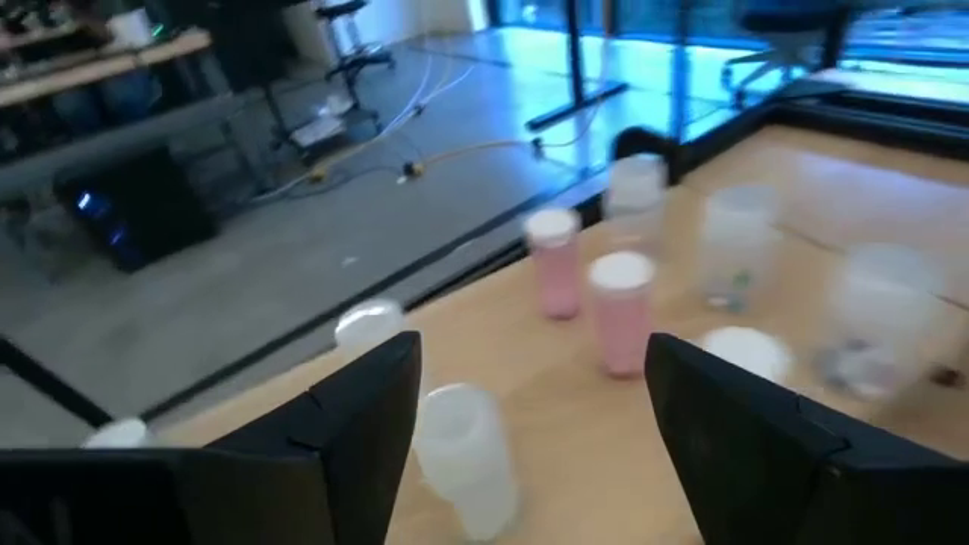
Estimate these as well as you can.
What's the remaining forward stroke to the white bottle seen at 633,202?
18.6 centimetres or so.
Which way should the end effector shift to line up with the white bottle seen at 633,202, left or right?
Easy: right.
